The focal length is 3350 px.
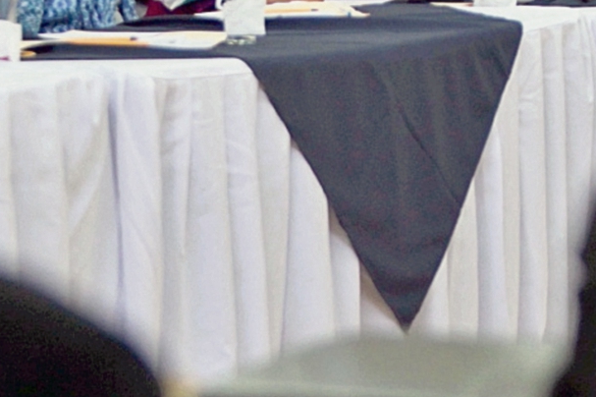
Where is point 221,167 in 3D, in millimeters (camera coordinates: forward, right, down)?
(4804, -110, -44)

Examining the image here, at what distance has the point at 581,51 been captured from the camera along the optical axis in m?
6.54

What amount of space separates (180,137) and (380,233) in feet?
2.17

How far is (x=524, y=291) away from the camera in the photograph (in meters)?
6.17

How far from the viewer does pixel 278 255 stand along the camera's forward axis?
501cm

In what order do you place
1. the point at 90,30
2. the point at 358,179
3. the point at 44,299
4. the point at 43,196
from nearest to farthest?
the point at 44,299
the point at 43,196
the point at 358,179
the point at 90,30

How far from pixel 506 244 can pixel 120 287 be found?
1.47 m

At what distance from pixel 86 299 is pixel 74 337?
3.30 metres

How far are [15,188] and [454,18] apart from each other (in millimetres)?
2114

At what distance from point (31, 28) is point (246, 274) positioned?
4.80ft

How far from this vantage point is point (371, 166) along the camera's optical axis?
520cm

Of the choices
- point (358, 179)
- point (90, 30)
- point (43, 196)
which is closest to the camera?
point (43, 196)

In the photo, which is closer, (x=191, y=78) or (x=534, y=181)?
(x=191, y=78)

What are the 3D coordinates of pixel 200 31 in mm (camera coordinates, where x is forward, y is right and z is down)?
(5684, -165, -282)

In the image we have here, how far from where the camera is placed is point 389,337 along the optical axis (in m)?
1.90

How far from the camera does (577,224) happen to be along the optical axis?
640cm

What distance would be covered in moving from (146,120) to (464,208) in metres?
1.24

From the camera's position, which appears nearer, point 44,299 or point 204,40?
point 44,299

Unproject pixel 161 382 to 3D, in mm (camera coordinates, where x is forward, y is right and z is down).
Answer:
(1411, -57, 77)

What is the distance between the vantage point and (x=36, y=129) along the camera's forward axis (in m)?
4.29

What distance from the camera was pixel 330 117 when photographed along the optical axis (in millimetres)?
5022

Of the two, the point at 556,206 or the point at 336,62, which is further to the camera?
the point at 556,206

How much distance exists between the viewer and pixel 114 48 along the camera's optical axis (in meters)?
5.23
